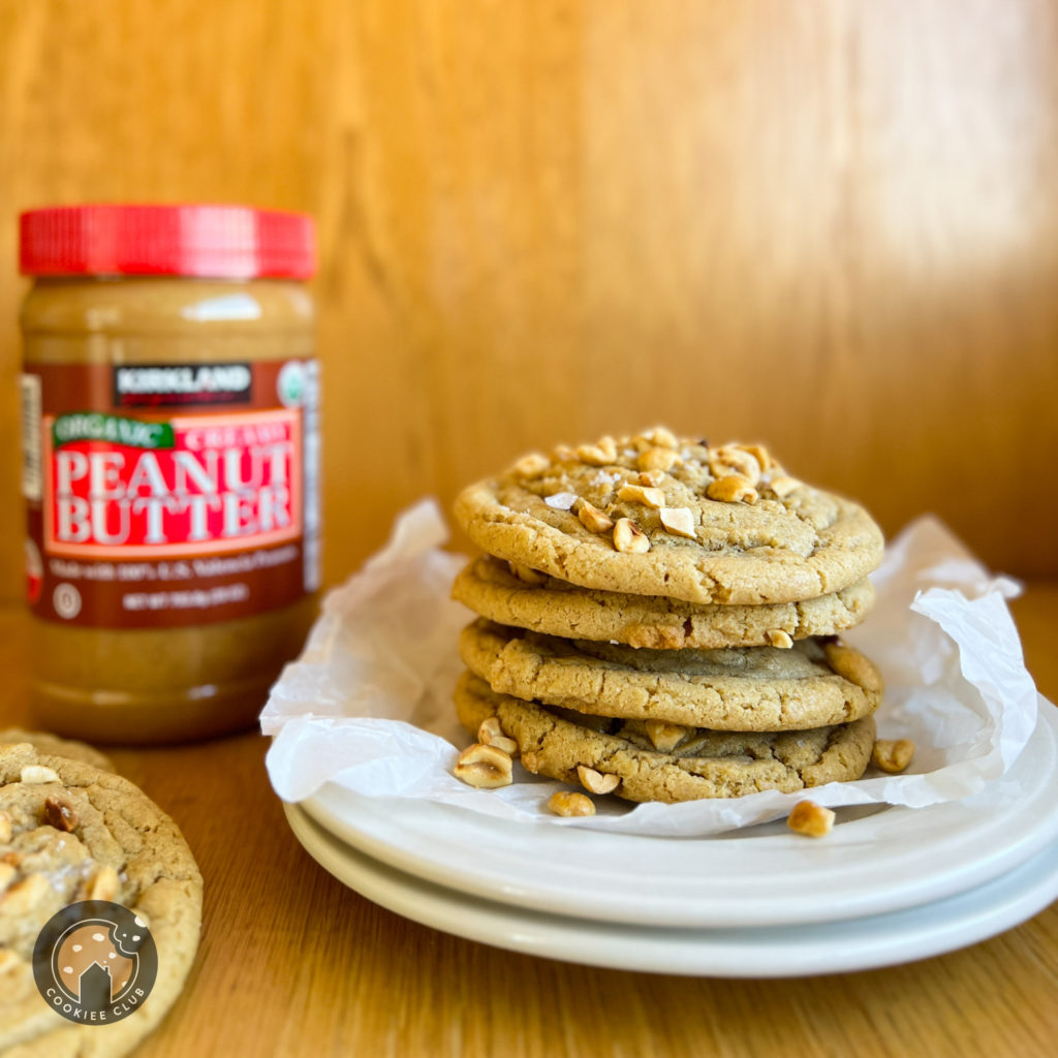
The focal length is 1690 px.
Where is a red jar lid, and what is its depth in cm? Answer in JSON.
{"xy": [167, 243], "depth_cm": 50.4}
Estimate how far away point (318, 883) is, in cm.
44.8
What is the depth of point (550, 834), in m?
0.415
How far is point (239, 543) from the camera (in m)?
0.528
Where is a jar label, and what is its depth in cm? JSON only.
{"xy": [170, 491], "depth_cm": 51.4}
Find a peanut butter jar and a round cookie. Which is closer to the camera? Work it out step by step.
Peanut butter jar: pixel (168, 464), depth ≈ 51.2 cm
Round cookie: pixel (671, 523), depth ≈ 44.7 cm
Depths: 44.7 < 51.2
Answer: round cookie
